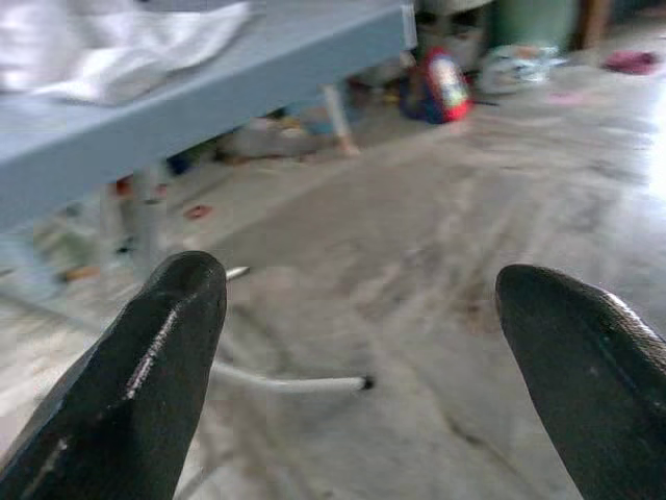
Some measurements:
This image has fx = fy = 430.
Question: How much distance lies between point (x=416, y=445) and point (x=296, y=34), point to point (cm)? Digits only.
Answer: 73.4

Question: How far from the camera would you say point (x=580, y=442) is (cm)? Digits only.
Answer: 7.3

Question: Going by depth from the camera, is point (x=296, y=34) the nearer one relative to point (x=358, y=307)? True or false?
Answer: true

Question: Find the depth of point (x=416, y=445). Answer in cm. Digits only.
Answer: 80.8

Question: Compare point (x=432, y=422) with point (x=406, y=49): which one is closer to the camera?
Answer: point (x=406, y=49)

